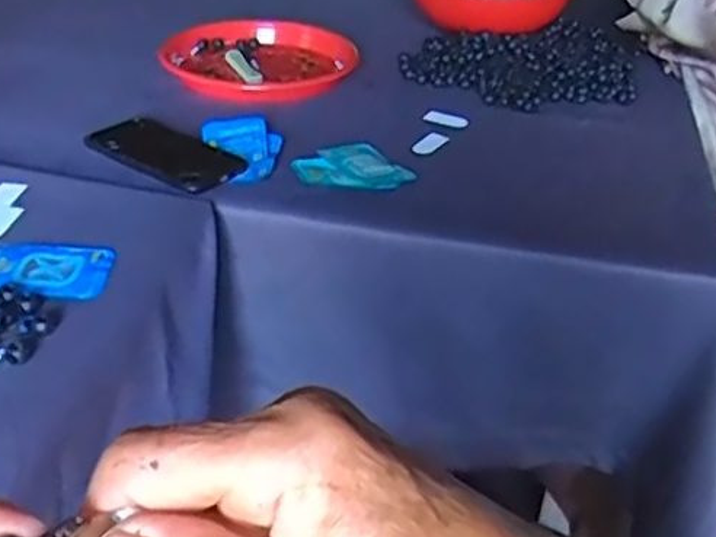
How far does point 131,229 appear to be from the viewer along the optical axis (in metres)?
0.70

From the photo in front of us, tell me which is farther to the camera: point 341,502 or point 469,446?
point 469,446

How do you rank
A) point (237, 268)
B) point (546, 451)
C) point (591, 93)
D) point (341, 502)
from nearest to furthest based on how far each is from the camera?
point (341, 502), point (237, 268), point (546, 451), point (591, 93)

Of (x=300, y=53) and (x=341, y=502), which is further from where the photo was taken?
(x=300, y=53)

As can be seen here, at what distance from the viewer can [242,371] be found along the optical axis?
83.9cm

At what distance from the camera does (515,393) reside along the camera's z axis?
0.82 m

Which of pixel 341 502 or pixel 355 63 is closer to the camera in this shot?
pixel 341 502

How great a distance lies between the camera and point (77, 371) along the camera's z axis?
0.59 meters

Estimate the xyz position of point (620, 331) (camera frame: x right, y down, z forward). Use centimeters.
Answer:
(23.6, 5.6, 73.6)

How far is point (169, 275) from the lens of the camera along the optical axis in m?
0.67

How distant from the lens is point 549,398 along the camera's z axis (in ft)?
2.67

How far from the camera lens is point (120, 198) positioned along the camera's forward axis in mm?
733

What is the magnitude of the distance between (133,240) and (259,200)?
0.431 ft

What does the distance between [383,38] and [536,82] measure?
0.875ft

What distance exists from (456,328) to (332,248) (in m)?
0.14

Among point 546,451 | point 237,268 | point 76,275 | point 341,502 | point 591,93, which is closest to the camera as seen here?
point 341,502

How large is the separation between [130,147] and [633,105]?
599 mm

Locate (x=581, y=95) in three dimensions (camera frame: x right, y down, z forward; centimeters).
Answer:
(27.8, -21.6, 101.1)

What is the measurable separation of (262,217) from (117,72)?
0.41 m

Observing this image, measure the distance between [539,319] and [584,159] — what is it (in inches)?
8.55

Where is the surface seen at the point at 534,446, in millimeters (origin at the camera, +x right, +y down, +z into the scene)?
(185, 185, 861)

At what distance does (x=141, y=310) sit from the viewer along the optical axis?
0.65 m

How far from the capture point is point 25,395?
0.54 m
